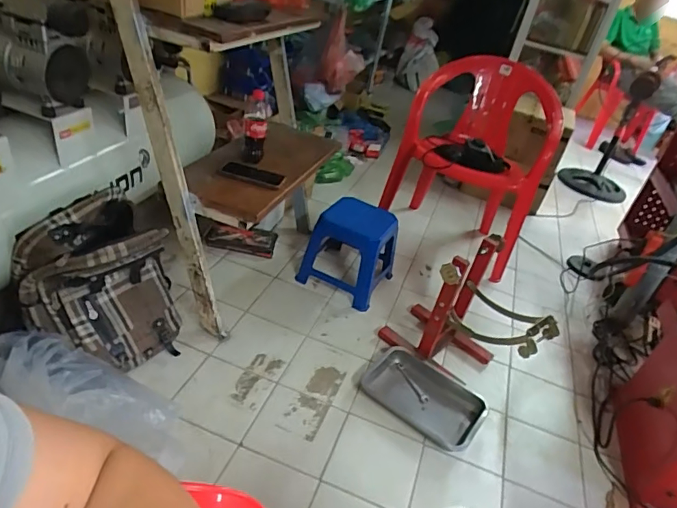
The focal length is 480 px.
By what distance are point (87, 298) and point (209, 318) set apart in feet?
1.041

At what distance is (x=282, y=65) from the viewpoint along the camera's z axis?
1400mm

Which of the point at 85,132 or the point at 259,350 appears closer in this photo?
the point at 85,132

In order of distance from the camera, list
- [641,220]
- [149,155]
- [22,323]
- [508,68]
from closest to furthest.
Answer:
[22,323], [149,155], [508,68], [641,220]

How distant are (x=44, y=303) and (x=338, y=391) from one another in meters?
0.695

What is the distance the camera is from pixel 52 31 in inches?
35.61

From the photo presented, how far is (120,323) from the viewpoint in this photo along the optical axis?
3.639 feet

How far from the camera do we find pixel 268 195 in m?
1.179

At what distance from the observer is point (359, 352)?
1.370 metres

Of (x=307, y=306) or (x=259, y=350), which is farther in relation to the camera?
(x=307, y=306)

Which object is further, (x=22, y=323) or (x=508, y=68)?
(x=508, y=68)

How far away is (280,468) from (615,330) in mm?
1207

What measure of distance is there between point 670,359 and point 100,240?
1.304 metres

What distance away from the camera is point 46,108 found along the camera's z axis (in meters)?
0.980

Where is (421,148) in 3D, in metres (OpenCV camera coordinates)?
(0.282, -0.358, 1.635)

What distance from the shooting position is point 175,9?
34.78 inches

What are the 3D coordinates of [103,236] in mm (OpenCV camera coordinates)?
(-474, -35, 988)

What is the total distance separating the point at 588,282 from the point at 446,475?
1012 millimetres

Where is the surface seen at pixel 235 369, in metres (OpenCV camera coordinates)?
(-0.262, 0.293, 1.235)

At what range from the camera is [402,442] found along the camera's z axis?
1.142 meters

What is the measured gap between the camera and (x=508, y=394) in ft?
4.378

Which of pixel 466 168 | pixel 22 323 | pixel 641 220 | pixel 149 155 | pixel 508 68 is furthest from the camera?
pixel 641 220

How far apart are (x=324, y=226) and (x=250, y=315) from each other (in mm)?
342
